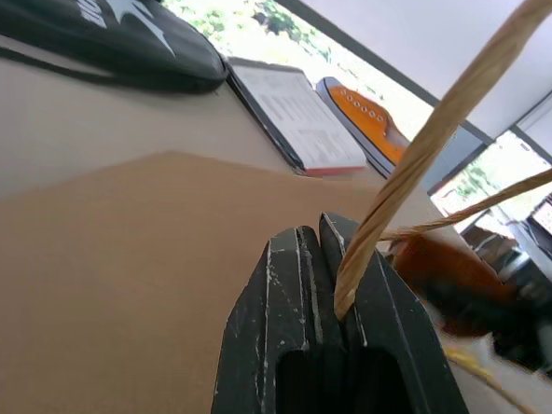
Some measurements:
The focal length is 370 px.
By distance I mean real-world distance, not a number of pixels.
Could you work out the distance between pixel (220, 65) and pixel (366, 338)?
51.1 cm
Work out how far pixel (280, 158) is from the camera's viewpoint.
48.5 cm
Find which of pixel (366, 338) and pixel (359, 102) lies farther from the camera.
pixel (359, 102)
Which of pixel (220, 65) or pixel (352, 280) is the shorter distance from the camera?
pixel (352, 280)
